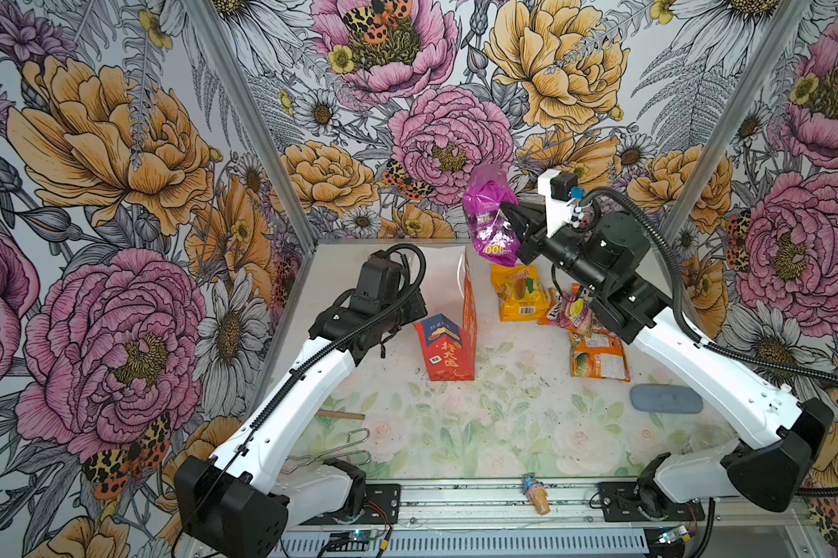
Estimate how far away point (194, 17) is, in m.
0.748
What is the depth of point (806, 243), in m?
0.755
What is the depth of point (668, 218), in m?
1.212
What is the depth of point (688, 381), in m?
0.478
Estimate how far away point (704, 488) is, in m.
0.556
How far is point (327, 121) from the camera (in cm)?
96.1
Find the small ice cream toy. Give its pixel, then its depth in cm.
(536, 493), 74.2 cm
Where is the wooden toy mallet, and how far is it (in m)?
(322, 413), 0.871 m
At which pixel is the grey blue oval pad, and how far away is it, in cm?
(639, 394), 89.6 cm
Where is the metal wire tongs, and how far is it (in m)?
(321, 455), 0.814 m
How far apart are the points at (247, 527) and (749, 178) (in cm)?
115.7
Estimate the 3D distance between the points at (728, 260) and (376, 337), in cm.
92.9
